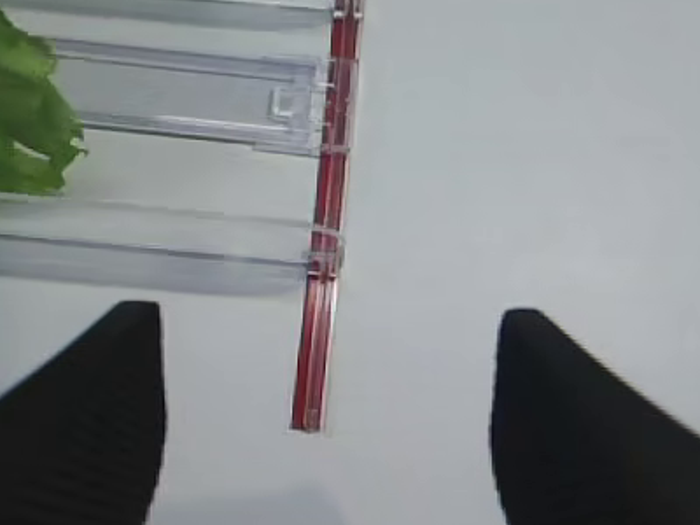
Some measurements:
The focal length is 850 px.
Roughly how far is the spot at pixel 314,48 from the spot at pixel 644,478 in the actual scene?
279mm
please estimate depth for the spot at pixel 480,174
326mm
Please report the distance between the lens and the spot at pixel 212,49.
331mm
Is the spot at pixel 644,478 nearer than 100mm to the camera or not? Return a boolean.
True
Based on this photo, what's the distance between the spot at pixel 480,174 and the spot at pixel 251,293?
98mm
